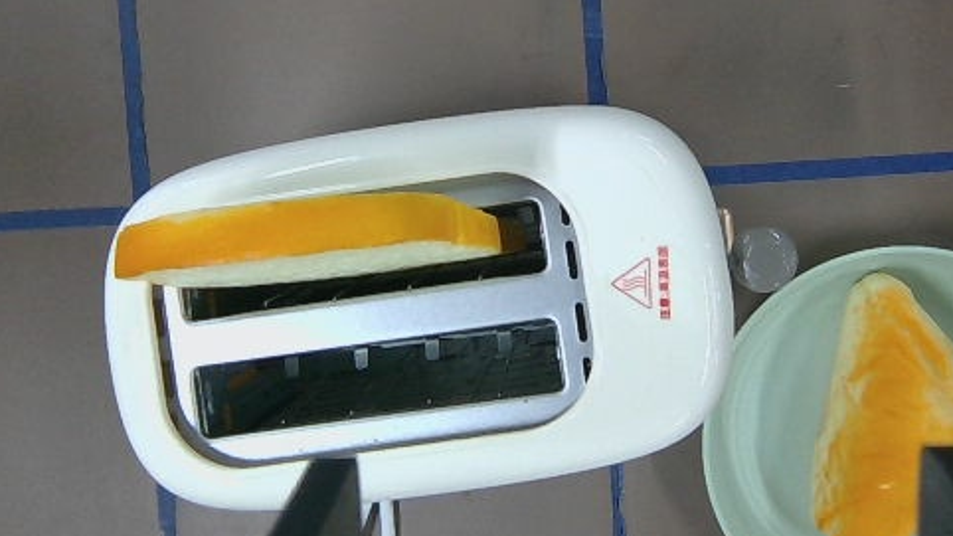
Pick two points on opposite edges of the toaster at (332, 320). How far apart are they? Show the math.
Physical size: about 21.8 cm
Endpoints: (110, 352), (727, 266)
Size in pixels = sqrt((727 - 110)^2 + (352 - 266)^2) = 623 px
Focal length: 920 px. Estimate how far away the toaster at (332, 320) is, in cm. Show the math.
Distance = focal length * physical size / size in pixels = 920 * 21.8 / 623 = 32.2 cm
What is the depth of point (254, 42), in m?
0.483
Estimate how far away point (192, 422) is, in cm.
32.5
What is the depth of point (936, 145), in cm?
47.3
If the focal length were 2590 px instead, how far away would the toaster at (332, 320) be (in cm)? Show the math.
Distance = focal length * physical size / size in pixels = 2590 * 21.8 / 623 = 90.6 cm
